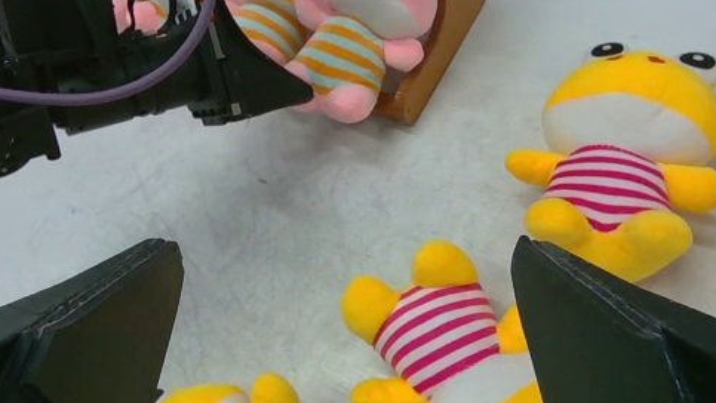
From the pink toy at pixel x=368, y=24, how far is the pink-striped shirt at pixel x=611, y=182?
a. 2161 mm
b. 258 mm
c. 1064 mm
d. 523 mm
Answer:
b. 258 mm
